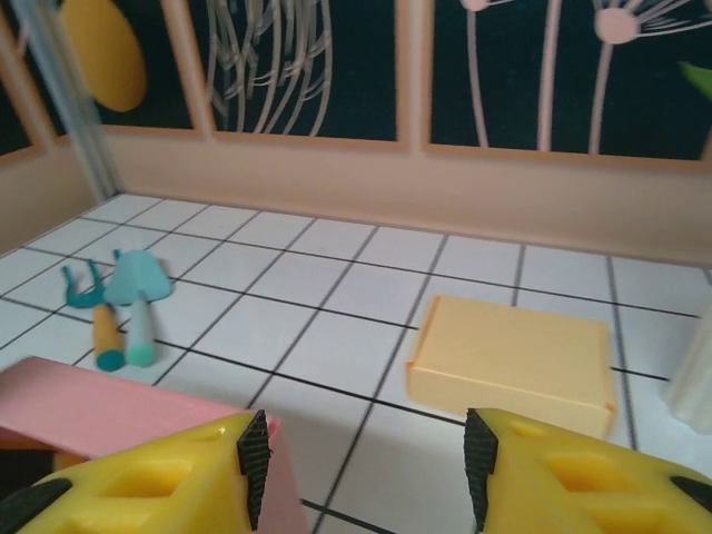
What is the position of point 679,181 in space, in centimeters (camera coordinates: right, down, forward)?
(37.1, -10.3, 49.9)

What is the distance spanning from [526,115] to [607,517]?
54.5 cm

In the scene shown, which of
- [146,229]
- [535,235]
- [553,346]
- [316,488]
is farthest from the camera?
[146,229]

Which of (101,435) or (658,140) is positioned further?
(658,140)

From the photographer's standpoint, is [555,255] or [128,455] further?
[555,255]

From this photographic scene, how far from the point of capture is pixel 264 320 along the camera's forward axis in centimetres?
47.5

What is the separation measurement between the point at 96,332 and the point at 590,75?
59.3 cm

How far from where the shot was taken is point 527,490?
2.45 inches

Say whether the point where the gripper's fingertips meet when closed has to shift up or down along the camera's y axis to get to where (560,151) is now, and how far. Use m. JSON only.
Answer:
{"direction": "up", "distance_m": 0.180}

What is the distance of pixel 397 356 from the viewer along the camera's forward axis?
41.9 cm

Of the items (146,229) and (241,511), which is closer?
(241,511)

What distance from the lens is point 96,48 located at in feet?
2.325

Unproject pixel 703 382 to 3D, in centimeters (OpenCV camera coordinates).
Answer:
(25.0, 7.9, 31.2)

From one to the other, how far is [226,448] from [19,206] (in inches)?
33.15

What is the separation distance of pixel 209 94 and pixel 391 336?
19.15 inches

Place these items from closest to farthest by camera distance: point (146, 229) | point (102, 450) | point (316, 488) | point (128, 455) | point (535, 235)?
point (128, 455) → point (102, 450) → point (316, 488) → point (535, 235) → point (146, 229)

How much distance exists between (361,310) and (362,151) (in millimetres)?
261

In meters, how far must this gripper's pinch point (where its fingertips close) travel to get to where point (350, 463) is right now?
0.261

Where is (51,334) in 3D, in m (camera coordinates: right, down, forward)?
(-0.334, 0.069, 0.478)

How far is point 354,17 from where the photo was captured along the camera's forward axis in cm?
53.8

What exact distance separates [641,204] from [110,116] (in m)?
0.840

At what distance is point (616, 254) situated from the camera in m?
0.558

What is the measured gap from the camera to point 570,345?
35.7cm

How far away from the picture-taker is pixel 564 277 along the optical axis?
505 mm

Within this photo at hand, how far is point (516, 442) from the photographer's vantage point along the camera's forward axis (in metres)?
0.073

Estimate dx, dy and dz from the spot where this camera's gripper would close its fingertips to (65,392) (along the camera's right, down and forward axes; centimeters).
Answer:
(-12.6, 1.7, 9.3)

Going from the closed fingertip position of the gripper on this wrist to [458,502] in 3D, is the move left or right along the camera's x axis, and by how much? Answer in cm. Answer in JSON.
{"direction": "right", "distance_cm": 6.9}
